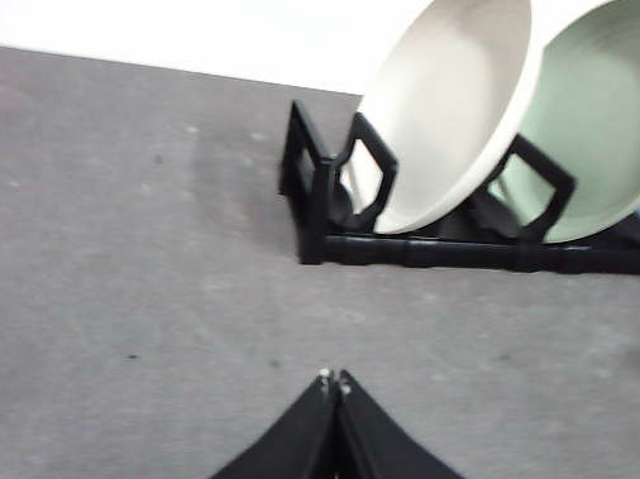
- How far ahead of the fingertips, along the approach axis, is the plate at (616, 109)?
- roughly 37.5 centimeters
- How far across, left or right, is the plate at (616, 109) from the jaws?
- 23.1 centimeters right
